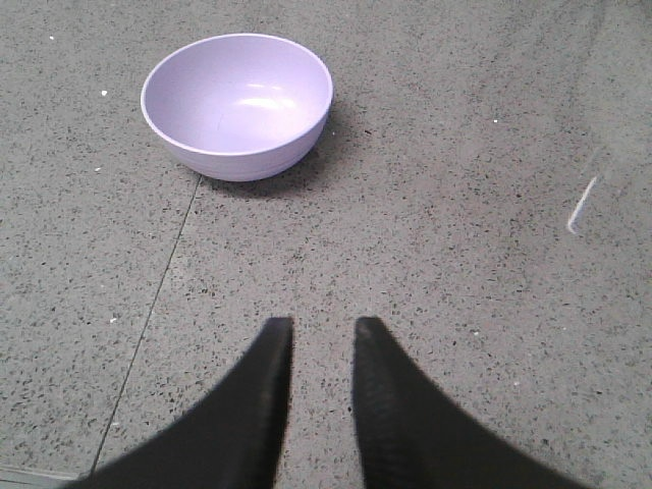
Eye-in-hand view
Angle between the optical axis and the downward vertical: 35 degrees
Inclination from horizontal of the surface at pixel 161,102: 63 degrees
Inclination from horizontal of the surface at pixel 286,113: 27 degrees
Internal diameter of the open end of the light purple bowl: 13 cm
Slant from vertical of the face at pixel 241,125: 79 degrees
